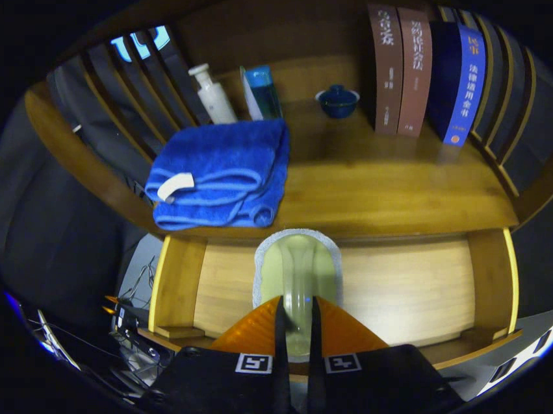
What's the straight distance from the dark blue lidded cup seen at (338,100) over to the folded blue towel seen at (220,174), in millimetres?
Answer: About 234 millimetres.
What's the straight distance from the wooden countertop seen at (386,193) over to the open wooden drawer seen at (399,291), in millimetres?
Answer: About 171 millimetres.
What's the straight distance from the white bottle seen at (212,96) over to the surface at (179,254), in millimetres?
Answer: About 294 millimetres.
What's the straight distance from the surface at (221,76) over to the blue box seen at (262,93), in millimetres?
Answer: About 169 millimetres.
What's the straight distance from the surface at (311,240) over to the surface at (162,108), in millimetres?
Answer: About 340 millimetres.
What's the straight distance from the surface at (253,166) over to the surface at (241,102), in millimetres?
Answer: About 293 millimetres.
